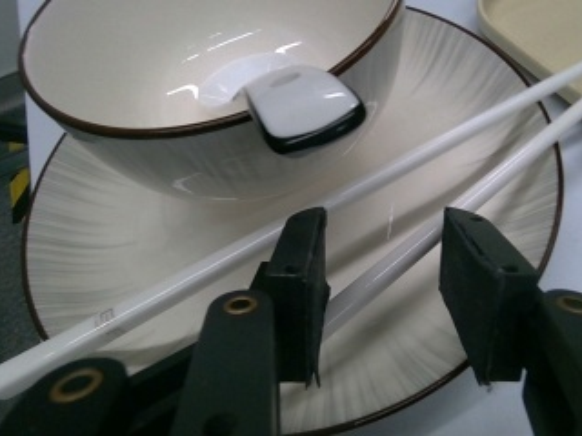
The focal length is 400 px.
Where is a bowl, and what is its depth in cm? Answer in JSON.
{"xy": [139, 68], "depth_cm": 14.3}
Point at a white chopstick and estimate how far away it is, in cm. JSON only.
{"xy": [406, 251], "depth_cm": 13.1}
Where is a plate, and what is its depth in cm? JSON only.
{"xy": [115, 235], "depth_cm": 15.0}
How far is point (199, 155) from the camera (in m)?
0.095
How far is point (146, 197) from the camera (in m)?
0.162
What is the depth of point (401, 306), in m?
0.129
